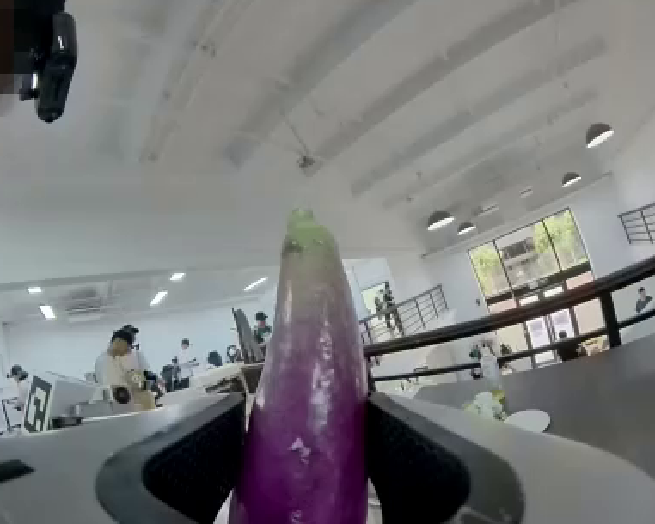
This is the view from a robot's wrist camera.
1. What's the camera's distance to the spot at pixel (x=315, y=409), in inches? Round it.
It's about 3in away.
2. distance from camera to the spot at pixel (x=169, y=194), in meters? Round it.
The camera is 2.56m from the spot at pixel (x=169, y=194).
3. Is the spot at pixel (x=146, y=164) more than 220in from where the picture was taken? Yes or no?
no
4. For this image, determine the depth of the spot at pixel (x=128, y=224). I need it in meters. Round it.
I'd say 2.15m.
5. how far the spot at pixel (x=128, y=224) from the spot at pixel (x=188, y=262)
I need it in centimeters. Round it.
My estimate is 73cm.
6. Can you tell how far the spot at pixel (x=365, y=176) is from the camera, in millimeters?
I'd estimate 5001mm.
